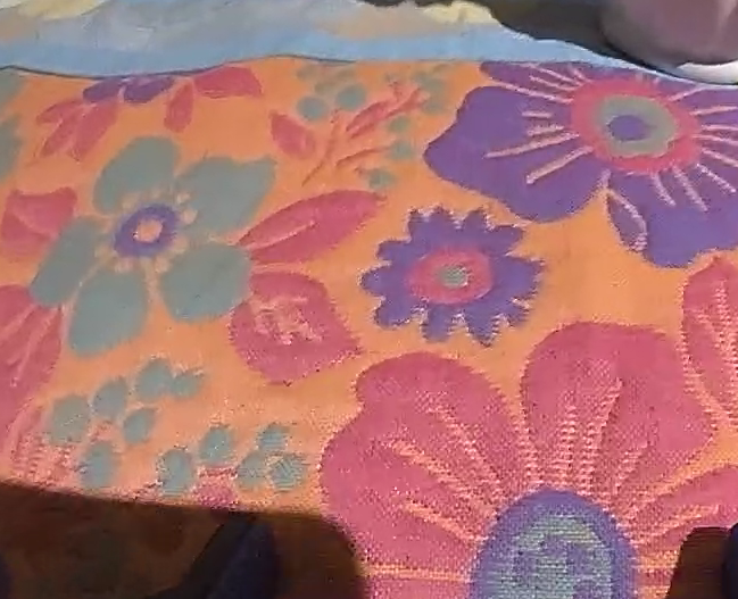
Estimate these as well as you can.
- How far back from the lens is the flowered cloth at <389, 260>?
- approx. 6.5 in
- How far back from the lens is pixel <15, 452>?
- approx. 5.6 in
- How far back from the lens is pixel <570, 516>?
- approx. 4.7 in
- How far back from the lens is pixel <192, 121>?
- approx. 8.4 in
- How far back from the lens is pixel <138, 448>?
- approx. 5.5 in
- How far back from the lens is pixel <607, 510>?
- approx. 4.6 in
